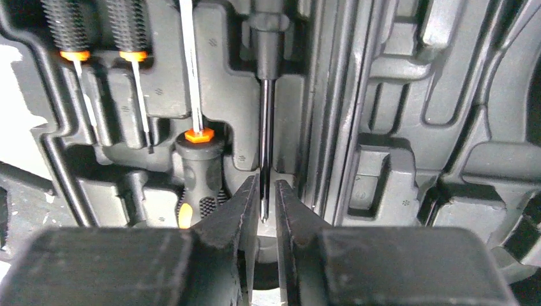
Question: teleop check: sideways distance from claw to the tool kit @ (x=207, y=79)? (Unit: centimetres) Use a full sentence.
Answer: Measured left/right from the fingertips, the tool kit @ (x=207, y=79) sits 2.7cm to the left.

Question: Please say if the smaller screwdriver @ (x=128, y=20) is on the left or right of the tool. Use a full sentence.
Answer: To bring the tool in line with the smaller screwdriver @ (x=128, y=20), nudge it left.

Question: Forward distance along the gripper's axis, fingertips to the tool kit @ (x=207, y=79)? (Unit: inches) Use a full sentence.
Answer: Looking down the gripper's axis, the fingertips are behind the tool kit @ (x=207, y=79) by 1.0in.

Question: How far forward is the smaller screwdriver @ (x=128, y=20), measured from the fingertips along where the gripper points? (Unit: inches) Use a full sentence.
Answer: To be level with the smaller screwdriver @ (x=128, y=20), the gripper must still advance 1.5in.

